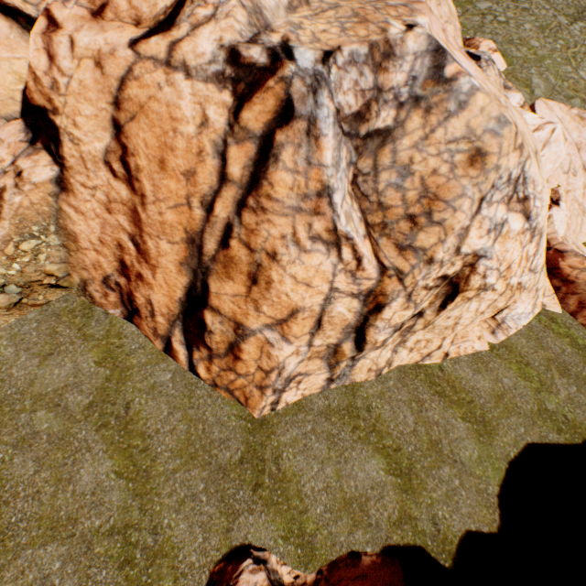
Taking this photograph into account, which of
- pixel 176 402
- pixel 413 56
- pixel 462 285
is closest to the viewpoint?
pixel 413 56

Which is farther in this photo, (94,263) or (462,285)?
(94,263)

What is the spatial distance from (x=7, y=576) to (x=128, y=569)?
230cm

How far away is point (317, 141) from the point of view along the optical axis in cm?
562

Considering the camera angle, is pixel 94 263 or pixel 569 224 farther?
pixel 569 224

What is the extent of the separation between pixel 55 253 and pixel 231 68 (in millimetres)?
6879

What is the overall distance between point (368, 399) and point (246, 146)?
7.67 meters

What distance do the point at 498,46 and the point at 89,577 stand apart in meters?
31.0

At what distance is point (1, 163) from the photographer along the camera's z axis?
7316 mm

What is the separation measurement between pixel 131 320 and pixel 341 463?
24.2 ft

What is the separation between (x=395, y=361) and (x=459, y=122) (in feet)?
21.3

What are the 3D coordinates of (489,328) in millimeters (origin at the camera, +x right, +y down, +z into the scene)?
(7352, 1320, 10969)

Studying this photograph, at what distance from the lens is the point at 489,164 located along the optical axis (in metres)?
6.23

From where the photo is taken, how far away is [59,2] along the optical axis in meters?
6.63

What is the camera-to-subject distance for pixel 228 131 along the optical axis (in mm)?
6086

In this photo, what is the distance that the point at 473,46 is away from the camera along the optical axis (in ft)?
59.7

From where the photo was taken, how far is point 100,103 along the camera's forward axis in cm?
639

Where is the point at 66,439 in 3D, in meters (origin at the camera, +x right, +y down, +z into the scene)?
(-5.68, 3.69, 7.35)

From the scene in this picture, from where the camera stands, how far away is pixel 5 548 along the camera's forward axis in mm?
6156

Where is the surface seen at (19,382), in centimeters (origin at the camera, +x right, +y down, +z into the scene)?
(-734, 240, 787)

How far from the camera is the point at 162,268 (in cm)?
765

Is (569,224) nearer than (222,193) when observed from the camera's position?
No

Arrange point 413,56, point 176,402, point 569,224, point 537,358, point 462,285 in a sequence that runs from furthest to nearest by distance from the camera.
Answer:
point 569,224 → point 537,358 → point 176,402 → point 462,285 → point 413,56
